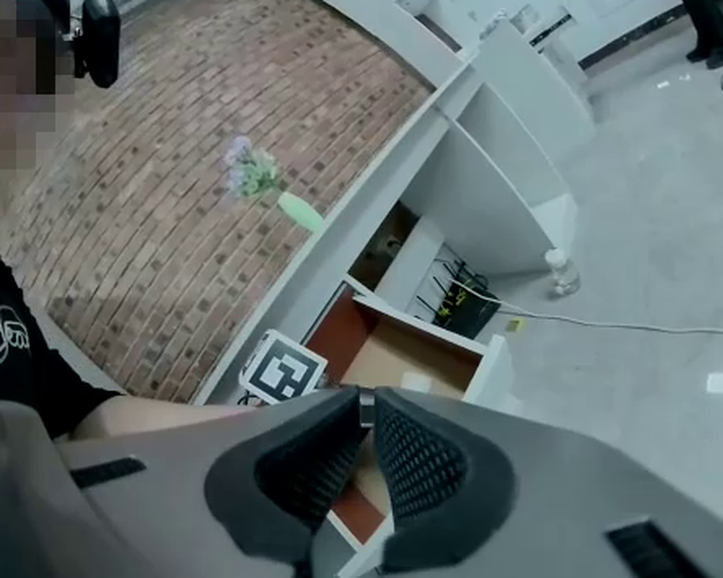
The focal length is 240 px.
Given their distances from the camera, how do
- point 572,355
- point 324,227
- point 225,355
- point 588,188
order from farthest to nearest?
point 588,188 → point 572,355 → point 324,227 → point 225,355

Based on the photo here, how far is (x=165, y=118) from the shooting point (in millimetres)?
761

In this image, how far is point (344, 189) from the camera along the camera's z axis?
108.5 centimetres

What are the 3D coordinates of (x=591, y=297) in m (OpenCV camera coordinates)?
(0.759, 0.048, 0.636)

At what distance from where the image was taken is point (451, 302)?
1167 millimetres

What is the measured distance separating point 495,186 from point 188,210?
1.144 meters

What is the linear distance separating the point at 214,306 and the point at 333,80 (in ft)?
4.214

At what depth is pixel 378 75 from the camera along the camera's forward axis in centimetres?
115.5

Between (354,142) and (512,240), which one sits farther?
(354,142)

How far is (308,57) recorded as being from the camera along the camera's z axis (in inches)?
39.05

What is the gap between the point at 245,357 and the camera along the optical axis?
0.348m

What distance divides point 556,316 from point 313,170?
1144mm

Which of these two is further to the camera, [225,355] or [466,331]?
[466,331]

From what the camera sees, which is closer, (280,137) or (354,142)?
(280,137)

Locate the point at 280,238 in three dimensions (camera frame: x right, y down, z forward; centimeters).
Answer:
(-33.9, -20.7, 98.3)

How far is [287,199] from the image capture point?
627 millimetres

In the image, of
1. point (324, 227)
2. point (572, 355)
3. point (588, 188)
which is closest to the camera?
point (324, 227)

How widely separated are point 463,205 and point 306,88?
0.992 meters

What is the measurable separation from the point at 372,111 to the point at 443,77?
0.561 meters

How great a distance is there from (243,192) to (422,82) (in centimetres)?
148.7

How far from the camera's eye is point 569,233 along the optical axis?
0.805 metres

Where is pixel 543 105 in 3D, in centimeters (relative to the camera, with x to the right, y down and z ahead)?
(102.6, -100.0, 94.8)

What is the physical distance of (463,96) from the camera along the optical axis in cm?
58.5
